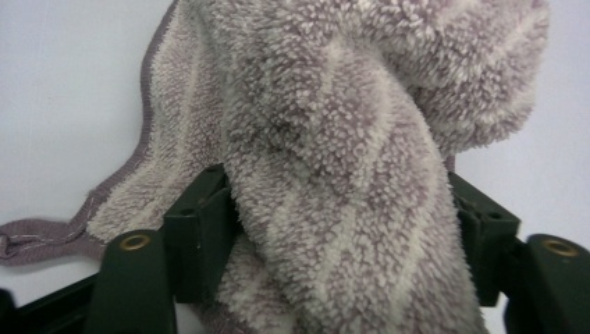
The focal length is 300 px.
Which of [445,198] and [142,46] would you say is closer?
[445,198]

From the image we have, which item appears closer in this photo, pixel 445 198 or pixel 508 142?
pixel 445 198

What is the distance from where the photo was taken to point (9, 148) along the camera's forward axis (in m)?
0.114

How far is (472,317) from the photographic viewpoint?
62 mm

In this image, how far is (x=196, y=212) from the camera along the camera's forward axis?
0.068 meters

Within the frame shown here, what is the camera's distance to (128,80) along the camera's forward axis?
131mm

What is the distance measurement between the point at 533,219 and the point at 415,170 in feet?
0.311

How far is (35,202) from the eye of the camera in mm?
107

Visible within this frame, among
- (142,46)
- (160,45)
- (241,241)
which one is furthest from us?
(142,46)

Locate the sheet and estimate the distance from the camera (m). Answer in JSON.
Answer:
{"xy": [63, 84], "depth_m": 0.127}

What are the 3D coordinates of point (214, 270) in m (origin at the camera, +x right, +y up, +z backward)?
(-0.020, -0.026, -0.075)

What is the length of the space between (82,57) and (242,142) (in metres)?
0.105

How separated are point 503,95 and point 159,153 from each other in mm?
103

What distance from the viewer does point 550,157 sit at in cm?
13.9

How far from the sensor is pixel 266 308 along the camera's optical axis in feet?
0.251

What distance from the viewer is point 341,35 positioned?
0.072 m

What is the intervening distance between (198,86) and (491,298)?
0.103 m

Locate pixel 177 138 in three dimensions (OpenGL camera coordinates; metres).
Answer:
(-0.039, 0.010, -0.101)
